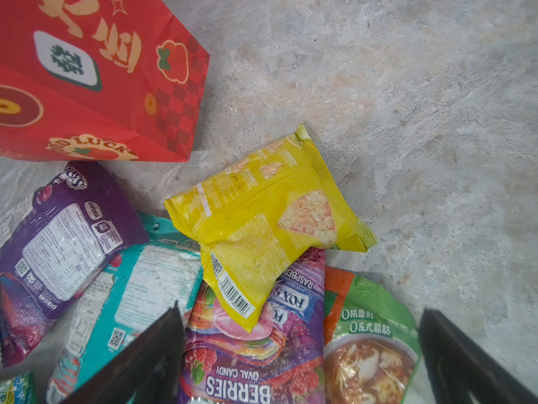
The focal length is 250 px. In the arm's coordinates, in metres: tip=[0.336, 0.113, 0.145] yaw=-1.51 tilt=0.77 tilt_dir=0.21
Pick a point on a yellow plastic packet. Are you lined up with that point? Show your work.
Yellow plastic packet: at (270, 208)
Where the gripper would land if it went straight down: (319, 292)
Gap right in the image ~ -0.032 m
Gap up in the image ~ 0.055 m
Image right, in the arm's axes = (cos(yaw), sin(yaw)) = (cos(-1.51), sin(-1.51)) = (0.061, -0.998)
Image up, in the arm's axes = (-sin(yaw), cos(yaw)) = (0.998, 0.061)
Move = gap right * image right + gap up * image up = -0.032 * (0.061, -0.998) + 0.055 * (0.998, 0.061) = (0.053, 0.035) m
Goal = tip + move = (0.336, 0.113) + (0.053, 0.035) = (0.389, 0.148) m
Length of the move = sqrt(0.053**2 + 0.035**2) = 0.064 m
Lined up (within 0.02 m)? 0.064 >= 0.02, so no
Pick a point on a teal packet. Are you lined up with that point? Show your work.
Teal packet: at (151, 276)
Where the gripper would land if it went straight down: (319, 292)
Gap right in the image ~ -0.138 m
Gap up in the image ~ 0.010 m
Image right, in the arm's axes = (cos(yaw), sin(yaw)) = (cos(-1.51), sin(-1.51)) = (0.061, -0.998)
Image up, in the arm's axes = (-sin(yaw), cos(yaw)) = (0.998, 0.061)
Move = gap right * image right + gap up * image up = -0.138 * (0.061, -0.998) + 0.010 * (0.998, 0.061) = (0.002, 0.138) m
Goal = tip + move = (0.336, 0.113) + (0.002, 0.138) = (0.338, 0.251) m
Length of the move = sqrt(0.002**2 + 0.138**2) = 0.138 m
Lined up (within 0.02 m)? 0.138 >= 0.02, so no
